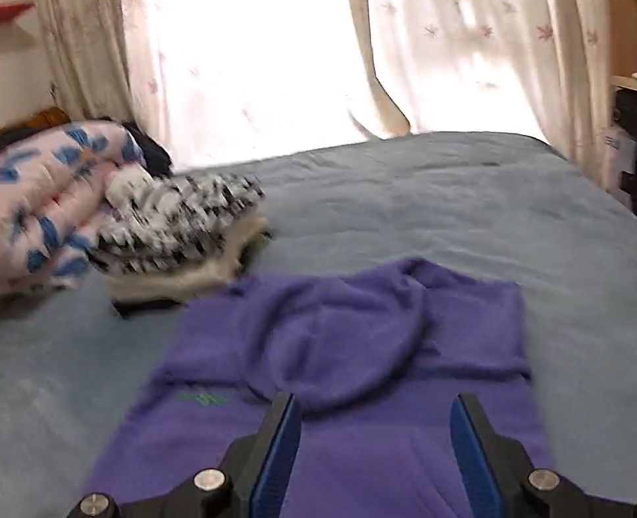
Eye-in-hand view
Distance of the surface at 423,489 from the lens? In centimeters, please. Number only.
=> 26.8
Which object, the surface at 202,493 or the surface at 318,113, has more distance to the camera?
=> surface at 318,113
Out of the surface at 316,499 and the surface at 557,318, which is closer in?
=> surface at 316,499
